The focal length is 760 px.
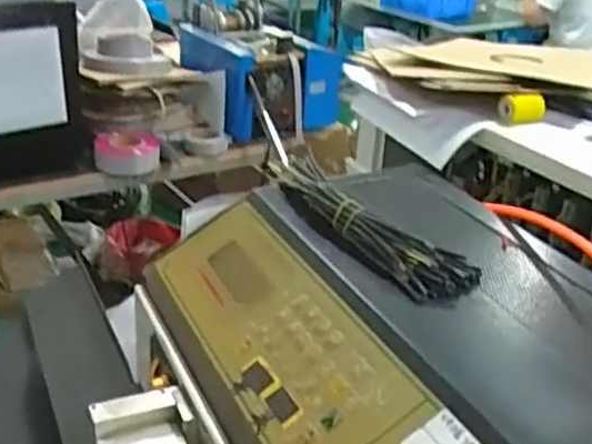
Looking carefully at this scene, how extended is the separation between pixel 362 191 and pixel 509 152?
225mm

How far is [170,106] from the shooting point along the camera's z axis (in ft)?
6.765

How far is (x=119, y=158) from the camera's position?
1.809 meters

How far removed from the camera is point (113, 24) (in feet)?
7.463

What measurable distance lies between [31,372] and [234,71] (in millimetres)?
1151

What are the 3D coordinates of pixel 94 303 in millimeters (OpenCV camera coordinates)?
(-277, 113, 1041)

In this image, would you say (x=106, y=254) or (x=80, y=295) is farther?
(x=106, y=254)

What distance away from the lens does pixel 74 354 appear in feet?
3.345

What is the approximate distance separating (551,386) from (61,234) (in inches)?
98.47

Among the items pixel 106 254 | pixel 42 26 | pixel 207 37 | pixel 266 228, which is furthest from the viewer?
pixel 106 254

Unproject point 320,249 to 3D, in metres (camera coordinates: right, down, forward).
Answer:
(0.023, 0.026, 0.730)

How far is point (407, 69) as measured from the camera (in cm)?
111.6

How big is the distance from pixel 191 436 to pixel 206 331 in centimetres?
10.0

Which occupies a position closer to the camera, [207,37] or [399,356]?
[399,356]

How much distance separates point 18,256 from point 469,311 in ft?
6.240

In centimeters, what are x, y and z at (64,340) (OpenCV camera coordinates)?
(-31.6, 16.2, 103.5)

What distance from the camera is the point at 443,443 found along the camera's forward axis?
0.515 m

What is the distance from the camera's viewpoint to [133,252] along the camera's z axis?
111.13 inches

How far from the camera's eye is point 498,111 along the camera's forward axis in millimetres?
1045

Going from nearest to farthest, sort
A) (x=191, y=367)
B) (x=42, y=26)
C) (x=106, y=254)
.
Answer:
(x=191, y=367) < (x=42, y=26) < (x=106, y=254)

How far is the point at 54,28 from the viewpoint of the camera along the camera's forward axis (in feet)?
5.215

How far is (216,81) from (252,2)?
0.369 meters

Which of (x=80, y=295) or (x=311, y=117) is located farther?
(x=311, y=117)
